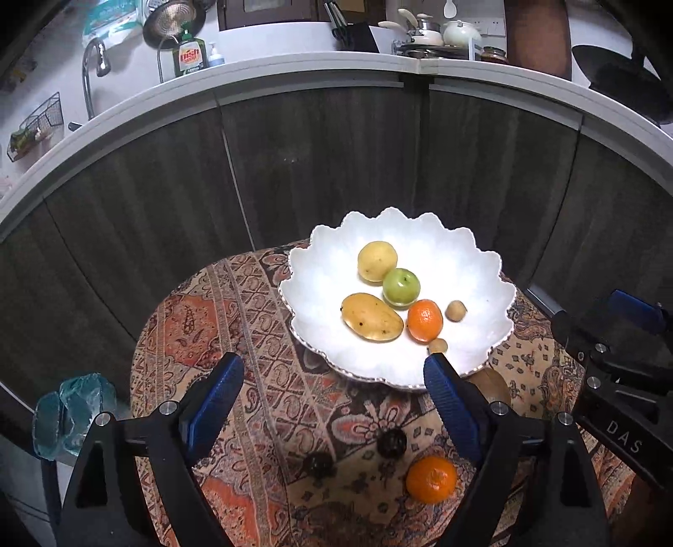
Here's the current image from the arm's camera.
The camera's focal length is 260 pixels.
For my lab report, what is the width of the yellow mango at (371, 317) in m? Number only. 0.048
How long would the yellow mango at (371, 317) be if I held it up to a ruler in m? Number only. 0.075
For the white scalloped bowl at (484, 269) and the orange tangerine at (425, 319), whose distance to the camera is larger? white scalloped bowl
Which lies at the greater depth: the paisley cloth at (261, 319) or the yellow mango at (371, 317)? paisley cloth
What distance separates the green apple at (401, 286) from the camera in m? Number only. 0.305
